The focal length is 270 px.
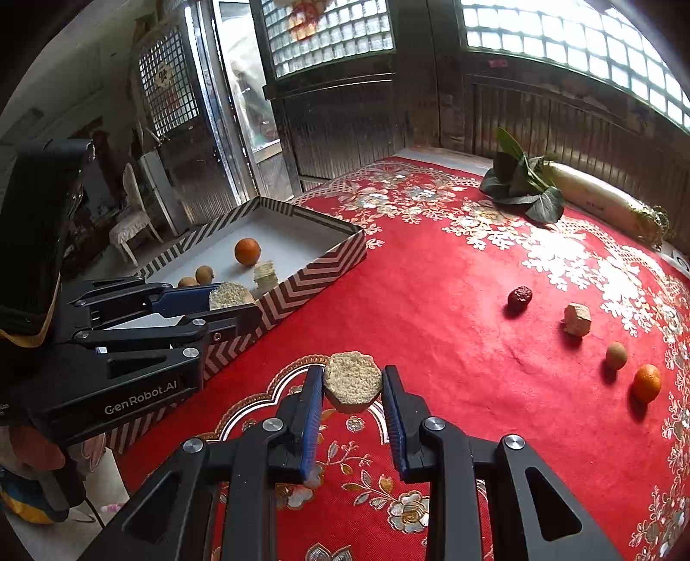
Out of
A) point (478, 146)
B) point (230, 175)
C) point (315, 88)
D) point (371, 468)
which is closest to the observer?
point (371, 468)

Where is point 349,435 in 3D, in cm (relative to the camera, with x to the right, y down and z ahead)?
(0.2, 8.3, 16.0)

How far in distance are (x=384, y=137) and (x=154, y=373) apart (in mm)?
895

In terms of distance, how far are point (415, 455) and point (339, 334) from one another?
6.15 inches

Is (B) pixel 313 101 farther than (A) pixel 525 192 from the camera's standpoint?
Yes

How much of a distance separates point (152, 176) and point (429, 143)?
2.577 meters

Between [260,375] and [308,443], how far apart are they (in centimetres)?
14.1

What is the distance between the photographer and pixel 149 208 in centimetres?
222.6

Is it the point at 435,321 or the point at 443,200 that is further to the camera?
the point at 443,200

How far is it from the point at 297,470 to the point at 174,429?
17.6cm

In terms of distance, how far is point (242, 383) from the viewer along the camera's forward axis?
7.72 inches

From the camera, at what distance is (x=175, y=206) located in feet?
6.869

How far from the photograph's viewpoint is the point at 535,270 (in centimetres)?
23.8

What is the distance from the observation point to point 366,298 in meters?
0.244

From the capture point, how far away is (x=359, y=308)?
0.236 m

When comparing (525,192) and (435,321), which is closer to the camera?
(435,321)

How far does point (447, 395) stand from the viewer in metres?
0.169

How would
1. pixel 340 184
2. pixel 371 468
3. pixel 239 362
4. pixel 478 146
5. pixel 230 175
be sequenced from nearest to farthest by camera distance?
1. pixel 371 468
2. pixel 239 362
3. pixel 340 184
4. pixel 478 146
5. pixel 230 175

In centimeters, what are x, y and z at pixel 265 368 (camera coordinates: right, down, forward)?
(-6.6, 5.0, 20.4)

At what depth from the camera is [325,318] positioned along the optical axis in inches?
9.23

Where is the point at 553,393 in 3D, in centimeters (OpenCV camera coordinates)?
(15.6, 6.5, 14.8)

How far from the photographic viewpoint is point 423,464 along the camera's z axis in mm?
63

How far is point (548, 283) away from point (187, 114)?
2.208 m
